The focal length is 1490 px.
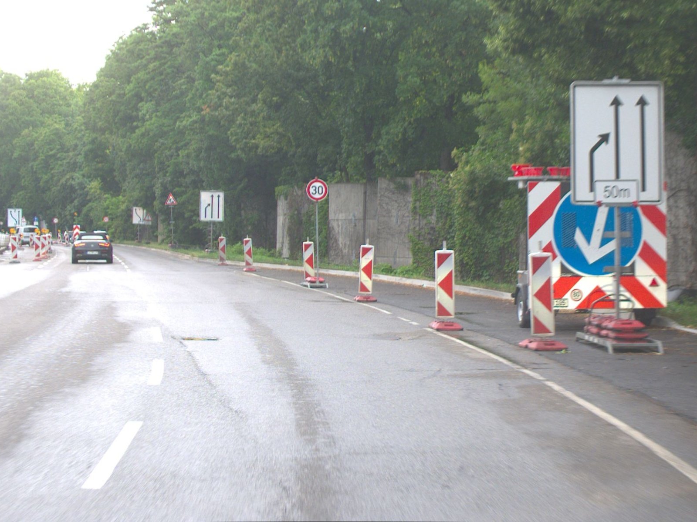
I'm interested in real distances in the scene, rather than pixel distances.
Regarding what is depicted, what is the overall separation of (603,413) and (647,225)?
11.3 m

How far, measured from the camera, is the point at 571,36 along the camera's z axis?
2937 cm

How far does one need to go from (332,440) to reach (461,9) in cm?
4732

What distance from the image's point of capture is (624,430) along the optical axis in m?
11.4

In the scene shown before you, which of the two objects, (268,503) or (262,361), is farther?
(262,361)

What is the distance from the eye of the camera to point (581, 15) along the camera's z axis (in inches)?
1126

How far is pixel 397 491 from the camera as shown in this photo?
8847 millimetres

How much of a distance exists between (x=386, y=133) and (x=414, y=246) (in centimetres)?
467

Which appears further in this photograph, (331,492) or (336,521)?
(331,492)

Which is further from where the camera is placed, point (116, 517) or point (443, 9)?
point (443, 9)

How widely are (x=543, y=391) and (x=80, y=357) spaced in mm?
5846

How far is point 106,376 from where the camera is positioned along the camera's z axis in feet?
50.4

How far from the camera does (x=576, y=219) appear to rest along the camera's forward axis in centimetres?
2329

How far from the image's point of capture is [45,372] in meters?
15.8

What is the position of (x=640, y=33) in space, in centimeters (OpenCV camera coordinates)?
(547, -423, 2800)

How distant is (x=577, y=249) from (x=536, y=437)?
12624mm

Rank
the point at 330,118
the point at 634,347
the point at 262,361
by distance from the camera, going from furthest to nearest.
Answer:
the point at 330,118, the point at 634,347, the point at 262,361

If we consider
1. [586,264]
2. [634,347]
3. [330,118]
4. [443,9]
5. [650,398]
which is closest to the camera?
[650,398]

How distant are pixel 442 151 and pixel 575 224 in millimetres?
35547

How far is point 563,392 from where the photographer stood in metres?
14.3

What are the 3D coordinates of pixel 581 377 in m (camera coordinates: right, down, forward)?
(2.44, 1.21, 15.72)

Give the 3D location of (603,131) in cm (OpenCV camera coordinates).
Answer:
(336, -170, 1973)

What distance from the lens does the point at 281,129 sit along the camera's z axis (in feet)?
210
